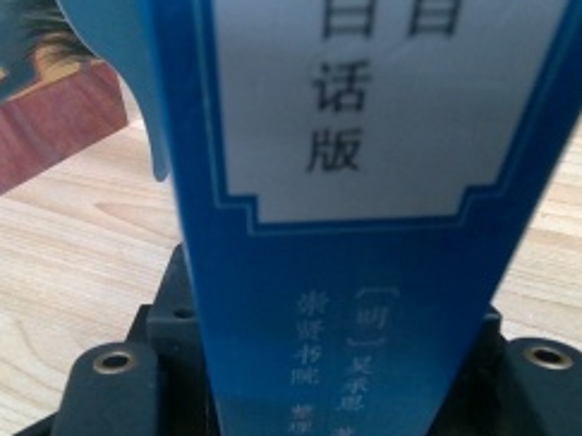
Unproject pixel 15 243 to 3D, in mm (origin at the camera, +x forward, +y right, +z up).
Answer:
(200, -110, -10)

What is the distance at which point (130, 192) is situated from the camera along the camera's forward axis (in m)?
0.223

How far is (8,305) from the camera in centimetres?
17.9

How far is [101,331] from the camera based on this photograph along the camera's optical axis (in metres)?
0.172

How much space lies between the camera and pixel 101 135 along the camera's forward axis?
0.249m

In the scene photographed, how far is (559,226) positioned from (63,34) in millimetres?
216

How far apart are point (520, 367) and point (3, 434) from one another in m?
0.145

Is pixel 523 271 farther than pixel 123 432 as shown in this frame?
Yes

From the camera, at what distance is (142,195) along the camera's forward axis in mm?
222

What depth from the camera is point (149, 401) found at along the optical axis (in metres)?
0.062

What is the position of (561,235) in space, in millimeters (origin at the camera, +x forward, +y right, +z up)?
(209, 105, -7)

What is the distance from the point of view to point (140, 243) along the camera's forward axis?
202mm

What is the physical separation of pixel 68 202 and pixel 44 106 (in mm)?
43

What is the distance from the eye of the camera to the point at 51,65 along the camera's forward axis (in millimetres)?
215

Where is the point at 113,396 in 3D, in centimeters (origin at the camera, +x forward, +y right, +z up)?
(6.2, -2.2, -2.2)

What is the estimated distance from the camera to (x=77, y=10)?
124 mm

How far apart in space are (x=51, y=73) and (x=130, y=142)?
0.155ft

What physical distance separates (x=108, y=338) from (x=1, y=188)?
0.322 ft

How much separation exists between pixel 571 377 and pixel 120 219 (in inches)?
7.07
